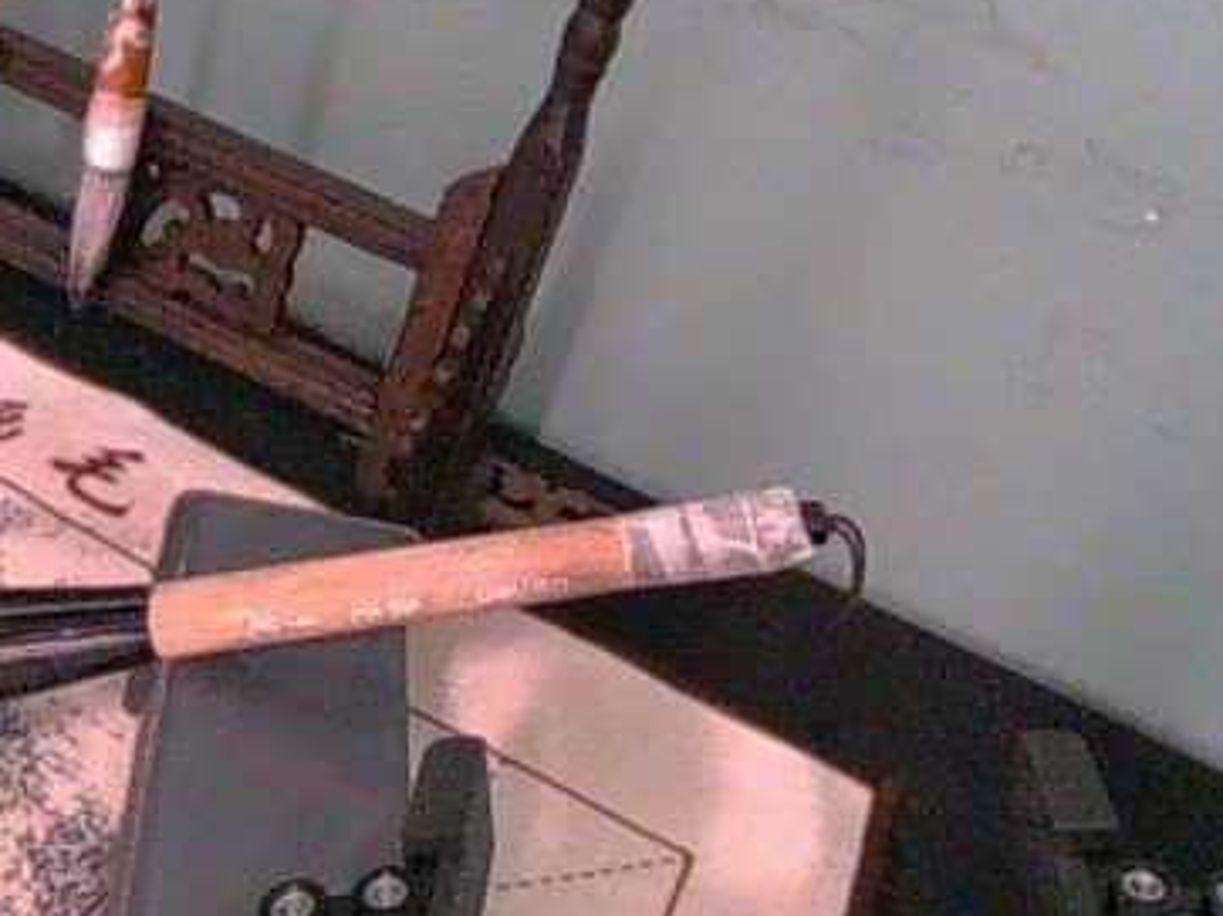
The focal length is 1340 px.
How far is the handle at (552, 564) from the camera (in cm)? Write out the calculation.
Physical span ≈ 11.2 cm
Opposite edges: (149, 626), (807, 525)
Span in the image = sqrt((807 - 149)^2 + (626 - 525)^2) = 666 px
Depth = focal length * physical span / span in the image = 1340 * 11.2 / 666 = 22.5 cm
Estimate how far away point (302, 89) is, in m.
0.447
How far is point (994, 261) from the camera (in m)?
0.401
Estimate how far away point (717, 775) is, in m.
0.343
